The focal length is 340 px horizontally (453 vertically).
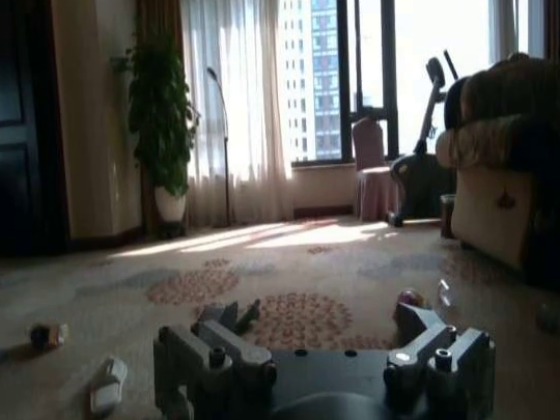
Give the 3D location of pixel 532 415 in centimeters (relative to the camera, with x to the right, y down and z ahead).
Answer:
(67.0, 40.9, 85.9)

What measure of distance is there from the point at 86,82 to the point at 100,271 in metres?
1.480

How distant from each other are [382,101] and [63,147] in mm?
3453

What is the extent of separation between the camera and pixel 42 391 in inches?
46.55

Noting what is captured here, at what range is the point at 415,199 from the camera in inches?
129.39

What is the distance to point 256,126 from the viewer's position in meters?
4.086

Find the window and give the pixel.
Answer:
(380, 61)

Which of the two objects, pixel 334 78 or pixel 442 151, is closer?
pixel 442 151

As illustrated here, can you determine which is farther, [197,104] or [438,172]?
[197,104]

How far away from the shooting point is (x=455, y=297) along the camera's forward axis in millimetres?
1605

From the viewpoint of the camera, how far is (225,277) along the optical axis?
2168 millimetres

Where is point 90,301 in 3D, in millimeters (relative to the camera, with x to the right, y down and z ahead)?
(-1058, 383, 1967)

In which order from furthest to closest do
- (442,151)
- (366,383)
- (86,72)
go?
(86,72), (442,151), (366,383)

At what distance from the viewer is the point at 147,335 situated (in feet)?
4.957

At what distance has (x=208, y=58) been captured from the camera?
13.445 feet

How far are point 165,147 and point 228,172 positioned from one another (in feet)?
2.831

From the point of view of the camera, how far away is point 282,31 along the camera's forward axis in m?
4.075

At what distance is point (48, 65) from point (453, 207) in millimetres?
3587
